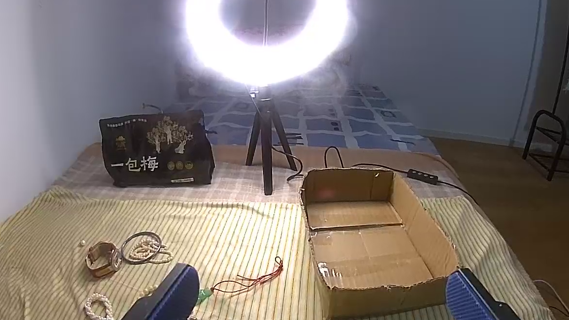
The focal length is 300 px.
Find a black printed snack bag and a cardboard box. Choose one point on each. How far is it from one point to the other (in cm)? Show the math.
Black printed snack bag: at (147, 149), depth: about 52.3 cm
Cardboard box: at (381, 256), depth: about 41.3 cm
Difference across the image: about 46.5 cm
Depth difference = 52.3 - 41.3 = 11.0 cm
Straight-line distance = sqrt(difference across the image^2 + depth difference^2) = sqrt(46.5^2 + 11.0^2) = 47.8 cm
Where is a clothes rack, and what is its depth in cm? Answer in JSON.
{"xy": [537, 158], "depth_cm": 174.8}
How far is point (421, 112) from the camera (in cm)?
188.3
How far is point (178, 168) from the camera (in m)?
0.54
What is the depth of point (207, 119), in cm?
96.7
